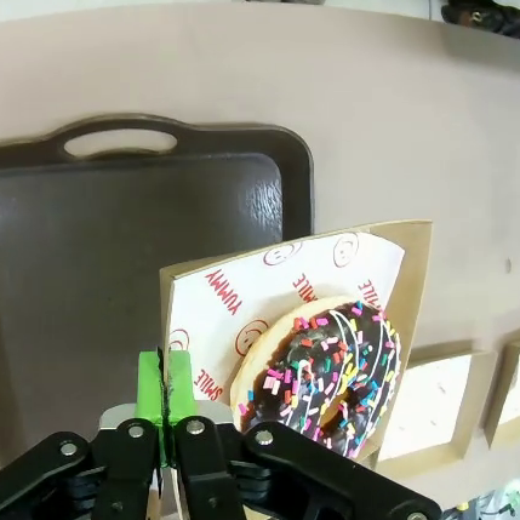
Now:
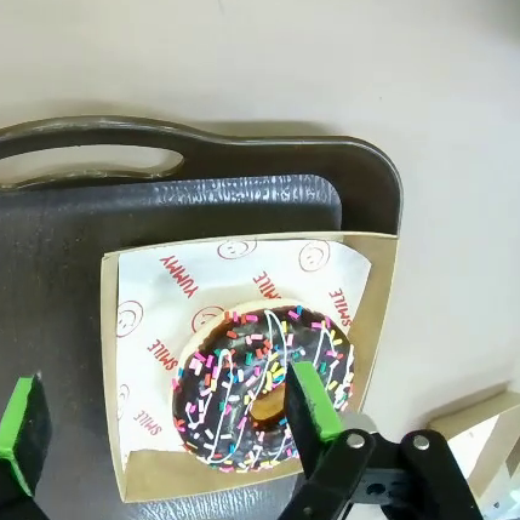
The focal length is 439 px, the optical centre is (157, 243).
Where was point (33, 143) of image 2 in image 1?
[96, 127]
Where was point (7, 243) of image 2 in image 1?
[78, 191]
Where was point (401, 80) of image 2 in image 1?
[319, 92]
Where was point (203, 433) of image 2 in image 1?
hidden
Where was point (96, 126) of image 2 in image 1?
[127, 118]
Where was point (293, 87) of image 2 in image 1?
[244, 101]
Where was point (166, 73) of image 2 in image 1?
[169, 96]
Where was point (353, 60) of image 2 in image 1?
[282, 82]
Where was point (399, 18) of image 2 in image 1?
[315, 53]
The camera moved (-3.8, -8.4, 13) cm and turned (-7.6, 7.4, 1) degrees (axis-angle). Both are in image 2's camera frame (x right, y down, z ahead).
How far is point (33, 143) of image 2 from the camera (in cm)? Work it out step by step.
Match in image 1: (96, 127)
Lens distortion: too large to triangulate
Depth ≈ 14.9 cm
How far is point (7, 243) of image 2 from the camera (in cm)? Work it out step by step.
Match in image 1: (78, 191)
Lens distortion: too large to triangulate
Depth ≈ 19.1 cm
